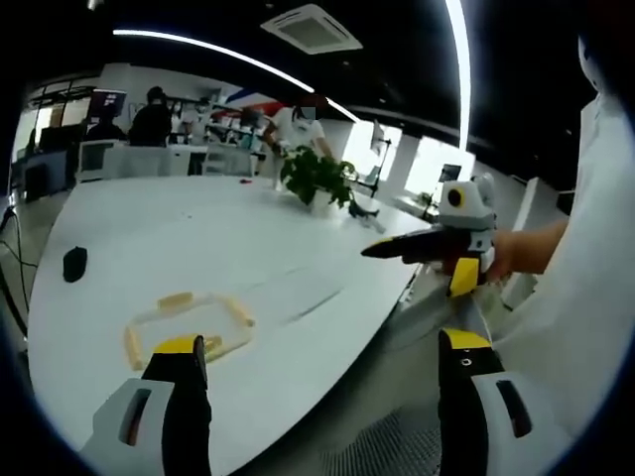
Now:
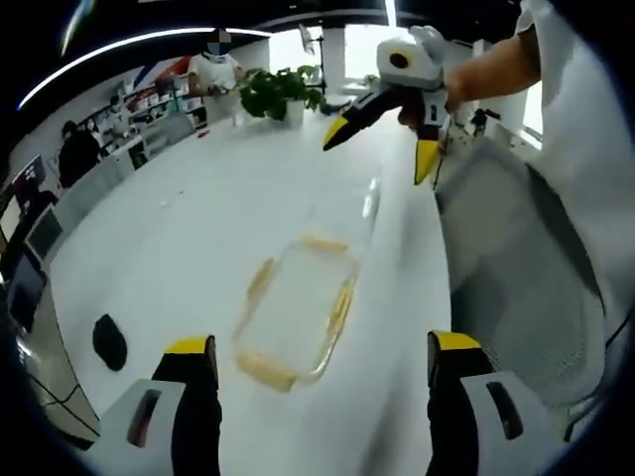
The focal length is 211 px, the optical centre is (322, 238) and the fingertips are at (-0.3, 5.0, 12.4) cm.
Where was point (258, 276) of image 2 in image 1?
[173, 297]
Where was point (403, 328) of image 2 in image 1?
[237, 406]
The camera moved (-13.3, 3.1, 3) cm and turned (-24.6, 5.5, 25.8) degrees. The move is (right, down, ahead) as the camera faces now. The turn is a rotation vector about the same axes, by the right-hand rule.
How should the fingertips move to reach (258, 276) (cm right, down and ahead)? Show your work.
Match in image 1: (173, 297)
Lens distortion: too large to triangulate
Depth by eye ≈ 23.4 cm
Right of the camera ≈ -7.5 cm
Down from the camera ≈ 4.3 cm
From the fingertips = (right, down, depth) - fingertips = (-7.5, 4.3, 23.4) - (-0.3, 5.0, 12.4) = (-7.2, -0.7, 11.0) cm
Is that point where the fingertips would close? no
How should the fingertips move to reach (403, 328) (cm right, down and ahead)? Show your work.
Match in image 1: (237, 406)
Lens distortion: too large to triangulate
Depth by eye ≈ 21.2 cm
Right of the camera ≈ 9.2 cm
Down from the camera ≈ 10.2 cm
From the fingertips = (right, down, depth) - fingertips = (9.2, 10.2, 21.2) - (-0.3, 5.0, 12.4) = (9.5, 5.2, 8.8) cm
Is that point where the fingertips would close? no
